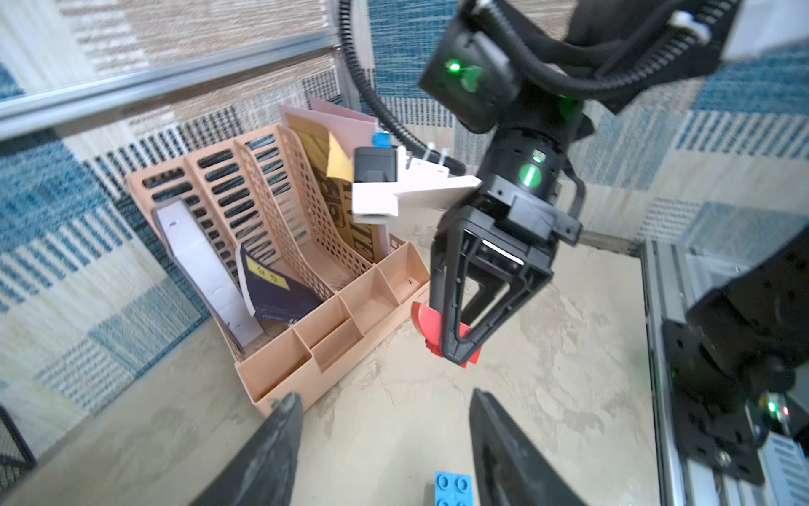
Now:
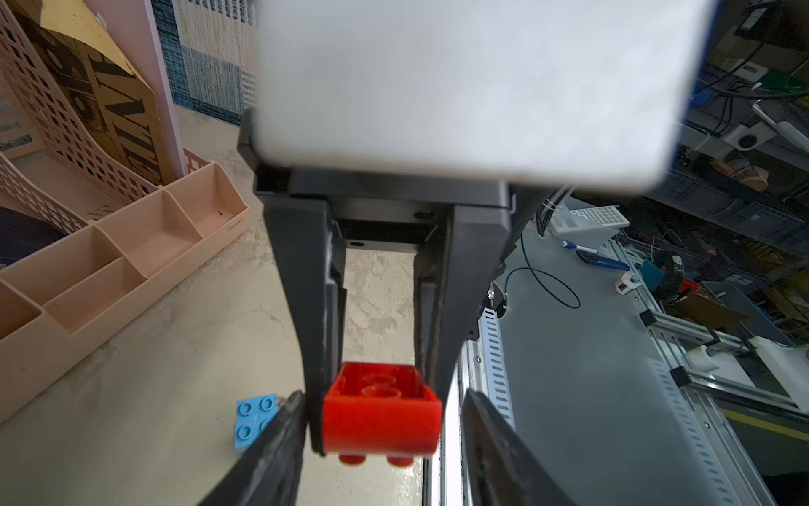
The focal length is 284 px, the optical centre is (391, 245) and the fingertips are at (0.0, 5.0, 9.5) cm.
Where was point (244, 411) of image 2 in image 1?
[442, 485]
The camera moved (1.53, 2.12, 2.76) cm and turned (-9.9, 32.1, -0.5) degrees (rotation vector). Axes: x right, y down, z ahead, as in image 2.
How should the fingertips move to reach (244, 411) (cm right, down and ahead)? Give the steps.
In image 1: (442, 485)
Lens distortion: small
Corrected for the turn = (442, 485) rotated by (9.9, -32.1, 0.5) degrees = (278, 421)
Shift in x = 278 - 244 = 34 px
Pixels from centre = 278 - 391 = -113 px
Depth = (focal length · move right - pixels from centre · move ahead) / shift = (284 · 1.53 - (-113) · 2.76) / 34 = (434.52 - (-311.88)) / 34 = 746.4 / 34 = 22.0 cm
Right of the camera ≈ -11.4 cm
Down from the camera ≈ 12.1 cm
From the fingertips = (right, down, depth) - fingertips = (-11.4, 12.1, 22.0) - (0.0, 5.0, 9.5) = (-11.4, 7.1, 12.5) cm
Between the fingers? no
